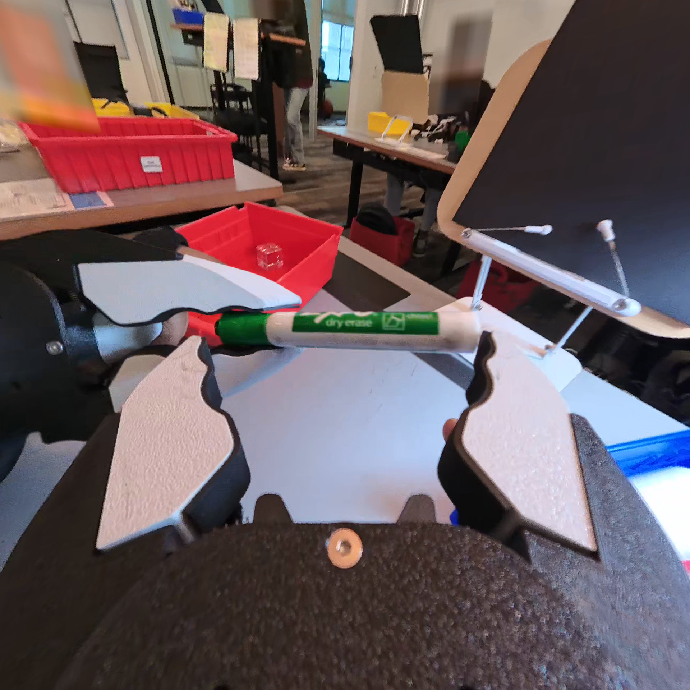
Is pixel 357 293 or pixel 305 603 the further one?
pixel 357 293

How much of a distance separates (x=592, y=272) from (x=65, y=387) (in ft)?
1.488

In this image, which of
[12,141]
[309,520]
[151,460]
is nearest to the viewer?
[151,460]

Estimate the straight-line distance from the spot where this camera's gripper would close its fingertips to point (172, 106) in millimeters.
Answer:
1390

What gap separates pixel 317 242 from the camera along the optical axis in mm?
551

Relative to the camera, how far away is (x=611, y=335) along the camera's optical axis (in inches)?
42.79

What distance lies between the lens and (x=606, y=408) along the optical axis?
16.05 inches

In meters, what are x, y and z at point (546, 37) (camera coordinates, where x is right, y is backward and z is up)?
(2.154, -3.096, 3.288)

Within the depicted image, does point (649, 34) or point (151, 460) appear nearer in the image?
point (151, 460)

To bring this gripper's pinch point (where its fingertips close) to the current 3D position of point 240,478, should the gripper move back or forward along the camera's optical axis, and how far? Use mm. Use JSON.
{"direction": "back", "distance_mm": 71}

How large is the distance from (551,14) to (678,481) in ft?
15.929

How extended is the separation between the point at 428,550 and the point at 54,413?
16.4cm

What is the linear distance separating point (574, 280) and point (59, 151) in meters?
0.915

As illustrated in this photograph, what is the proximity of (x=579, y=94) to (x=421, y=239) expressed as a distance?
6.929ft

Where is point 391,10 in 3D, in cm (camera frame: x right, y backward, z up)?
(63.4, -391.3, 452.0)

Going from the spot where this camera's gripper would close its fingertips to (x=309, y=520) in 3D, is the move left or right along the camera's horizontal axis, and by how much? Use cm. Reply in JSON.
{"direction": "left", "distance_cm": 3.3}

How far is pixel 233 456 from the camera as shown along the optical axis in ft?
0.228

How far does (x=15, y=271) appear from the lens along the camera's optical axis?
115mm

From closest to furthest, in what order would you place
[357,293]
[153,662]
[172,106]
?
[153,662], [357,293], [172,106]

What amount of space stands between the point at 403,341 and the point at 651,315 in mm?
341

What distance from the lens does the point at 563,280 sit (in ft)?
1.071

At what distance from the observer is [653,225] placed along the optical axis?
290 millimetres

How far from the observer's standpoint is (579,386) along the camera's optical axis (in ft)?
1.425

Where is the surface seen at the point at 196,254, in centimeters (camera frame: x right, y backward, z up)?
(-8.5, -16.6, 5.2)

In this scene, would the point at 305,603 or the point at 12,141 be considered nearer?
the point at 305,603

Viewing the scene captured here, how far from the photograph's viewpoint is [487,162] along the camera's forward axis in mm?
389

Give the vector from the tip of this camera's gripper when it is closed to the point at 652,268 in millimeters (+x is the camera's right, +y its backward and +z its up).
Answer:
(311, -148, 69)
